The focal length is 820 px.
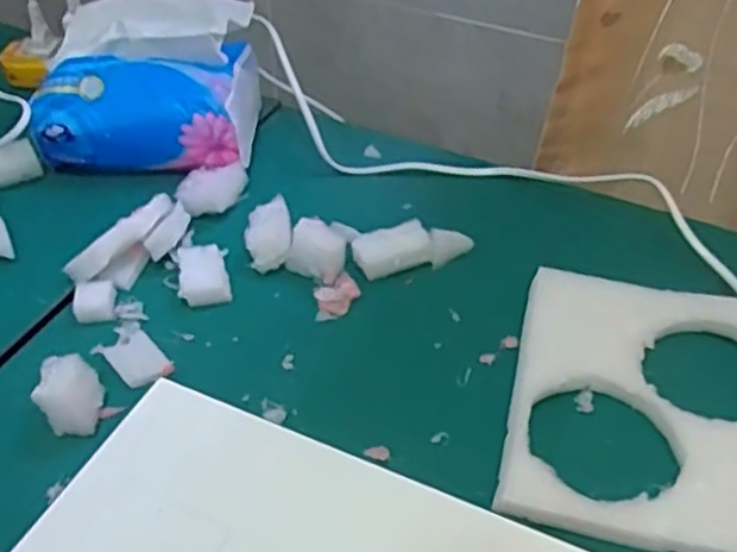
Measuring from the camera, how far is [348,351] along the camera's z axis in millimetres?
503

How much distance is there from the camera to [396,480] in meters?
0.421

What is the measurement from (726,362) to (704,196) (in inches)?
11.06

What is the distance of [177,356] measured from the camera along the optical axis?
0.496 metres

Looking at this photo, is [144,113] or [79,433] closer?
[79,433]

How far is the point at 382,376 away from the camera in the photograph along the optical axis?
48.7cm

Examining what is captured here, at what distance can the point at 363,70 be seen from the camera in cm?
81.4

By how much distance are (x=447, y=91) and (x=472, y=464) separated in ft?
1.453

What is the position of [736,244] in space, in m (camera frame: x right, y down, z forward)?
(0.245, -0.021, 0.556)

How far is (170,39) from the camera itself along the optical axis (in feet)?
1.988

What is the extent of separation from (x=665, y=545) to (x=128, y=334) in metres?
0.327

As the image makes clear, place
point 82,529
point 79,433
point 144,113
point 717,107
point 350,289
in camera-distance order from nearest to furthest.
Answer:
point 82,529 < point 79,433 < point 350,289 < point 144,113 < point 717,107

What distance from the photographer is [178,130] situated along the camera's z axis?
0.595 m

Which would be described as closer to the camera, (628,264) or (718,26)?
(628,264)

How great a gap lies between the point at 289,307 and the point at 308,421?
3.81 inches

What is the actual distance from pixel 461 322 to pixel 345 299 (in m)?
0.077

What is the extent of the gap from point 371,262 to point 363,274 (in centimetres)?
1.1

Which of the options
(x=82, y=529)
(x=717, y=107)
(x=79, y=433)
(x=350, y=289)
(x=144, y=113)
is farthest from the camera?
(x=717, y=107)

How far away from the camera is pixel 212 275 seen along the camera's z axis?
533 millimetres

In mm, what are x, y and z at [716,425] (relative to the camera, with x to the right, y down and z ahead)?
(190, 82, 449)

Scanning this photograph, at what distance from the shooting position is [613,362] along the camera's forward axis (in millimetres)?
478

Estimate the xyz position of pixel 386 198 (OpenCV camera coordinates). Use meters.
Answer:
(0.013, -0.057, 0.610)

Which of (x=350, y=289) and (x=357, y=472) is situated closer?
(x=357, y=472)
